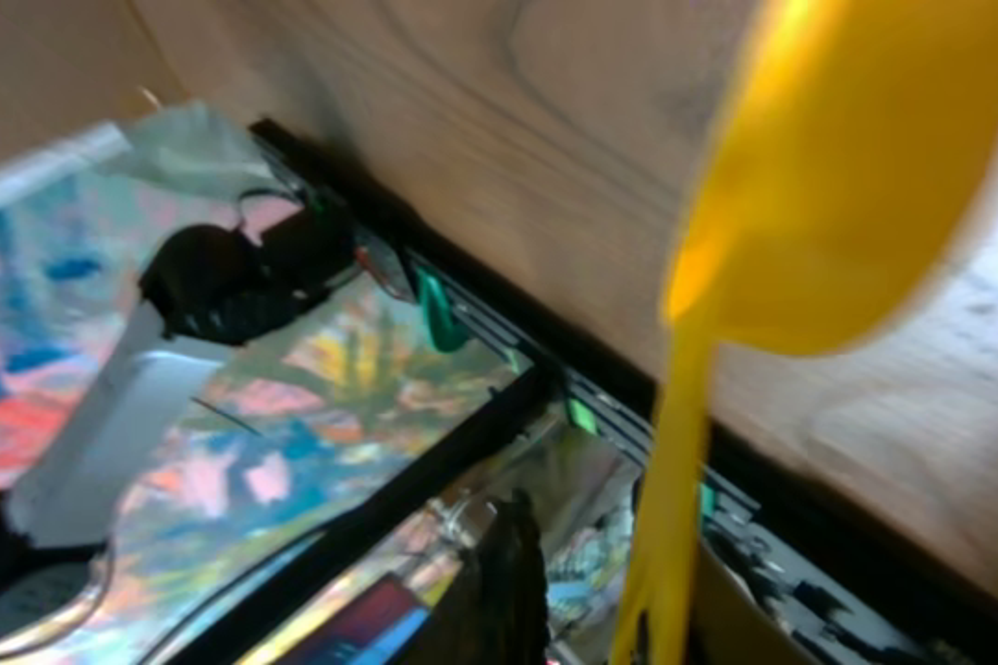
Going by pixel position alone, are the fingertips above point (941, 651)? yes
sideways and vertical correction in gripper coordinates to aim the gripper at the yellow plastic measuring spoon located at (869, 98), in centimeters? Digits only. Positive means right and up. 7.1, 6.2
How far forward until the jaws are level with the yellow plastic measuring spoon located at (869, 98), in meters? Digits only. 0.078
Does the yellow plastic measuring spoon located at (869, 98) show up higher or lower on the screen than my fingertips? higher
